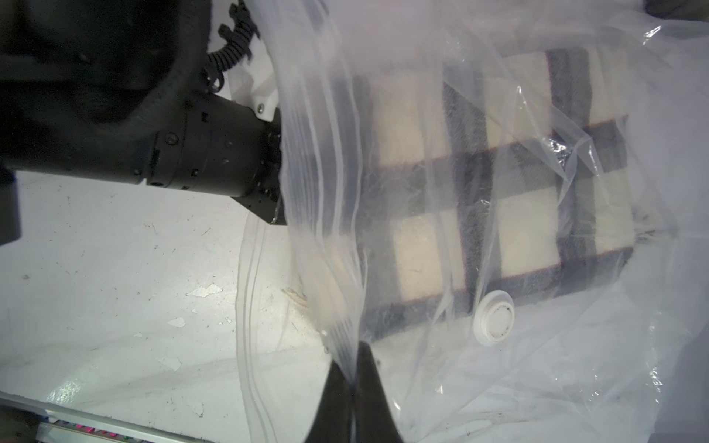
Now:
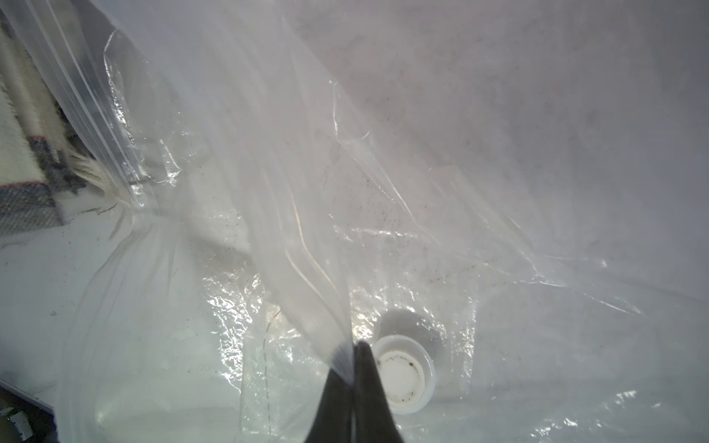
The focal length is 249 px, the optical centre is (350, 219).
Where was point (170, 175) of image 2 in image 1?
hidden
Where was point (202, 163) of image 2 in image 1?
hidden
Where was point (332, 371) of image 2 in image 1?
on the gripper
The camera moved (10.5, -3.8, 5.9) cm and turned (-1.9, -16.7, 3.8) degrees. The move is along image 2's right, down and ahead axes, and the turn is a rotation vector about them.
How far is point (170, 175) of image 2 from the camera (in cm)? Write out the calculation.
Same point in image 1: hidden, so can't triangulate
Depth ~ 24.4 cm
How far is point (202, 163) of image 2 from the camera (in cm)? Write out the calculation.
Same point in image 1: hidden, so can't triangulate
Depth ~ 23.5 cm
